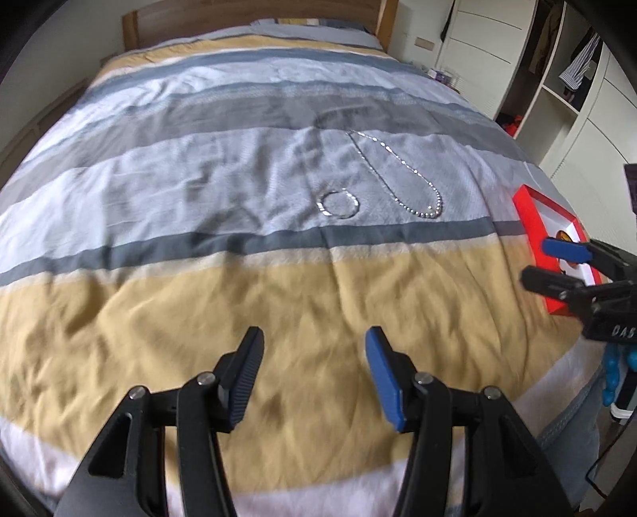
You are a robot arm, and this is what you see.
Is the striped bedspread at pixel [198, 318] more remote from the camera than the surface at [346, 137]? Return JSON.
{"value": false}
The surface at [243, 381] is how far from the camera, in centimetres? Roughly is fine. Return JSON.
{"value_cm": 8}
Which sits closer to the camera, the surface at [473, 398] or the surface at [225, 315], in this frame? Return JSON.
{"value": "surface at [473, 398]"}
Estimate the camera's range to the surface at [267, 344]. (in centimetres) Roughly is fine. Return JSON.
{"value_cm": 16}
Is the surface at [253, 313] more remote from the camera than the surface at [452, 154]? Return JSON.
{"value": false}
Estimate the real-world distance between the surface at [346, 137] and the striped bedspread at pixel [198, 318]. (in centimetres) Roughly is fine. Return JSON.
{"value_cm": 29}
